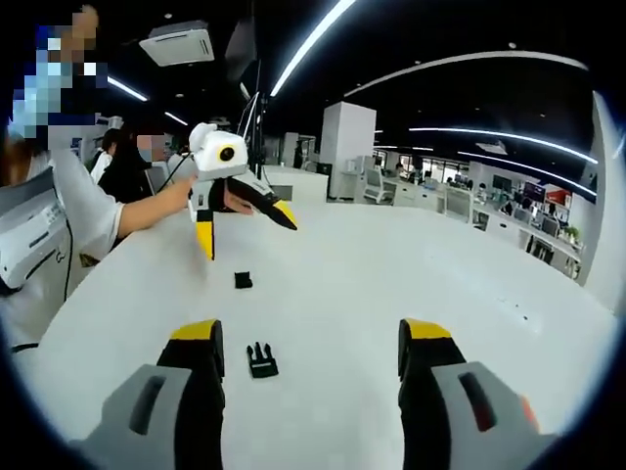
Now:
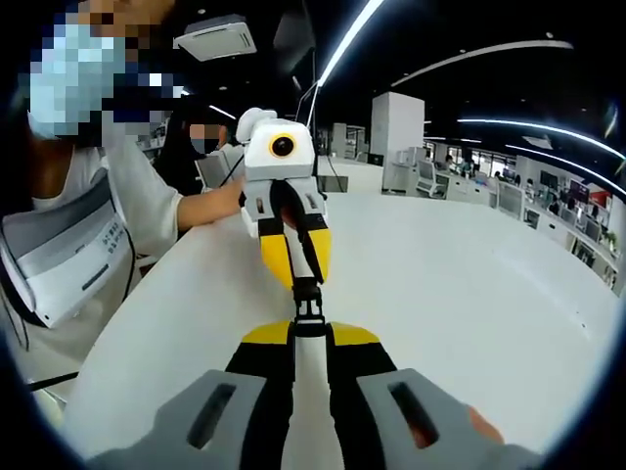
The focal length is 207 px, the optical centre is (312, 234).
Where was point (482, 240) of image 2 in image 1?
[407, 239]
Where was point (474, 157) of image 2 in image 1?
[426, 164]
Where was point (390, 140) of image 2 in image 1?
[339, 149]
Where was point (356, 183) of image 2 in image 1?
[301, 192]
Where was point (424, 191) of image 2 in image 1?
[371, 198]
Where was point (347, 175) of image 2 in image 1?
[292, 184]
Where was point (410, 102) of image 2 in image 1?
[361, 112]
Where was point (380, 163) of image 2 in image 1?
[329, 171]
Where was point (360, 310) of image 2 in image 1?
[245, 300]
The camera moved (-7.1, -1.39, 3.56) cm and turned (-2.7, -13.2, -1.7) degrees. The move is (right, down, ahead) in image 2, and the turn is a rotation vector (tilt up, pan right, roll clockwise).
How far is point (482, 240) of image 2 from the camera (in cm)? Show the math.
Match in image 1: (407, 239)
Lens distortion: too large to triangulate
Depth by eye ~ 36.6 cm
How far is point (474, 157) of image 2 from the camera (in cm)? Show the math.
Match in image 1: (426, 164)
Lens distortion: too large to triangulate
Depth by eye ~ 373.3 cm
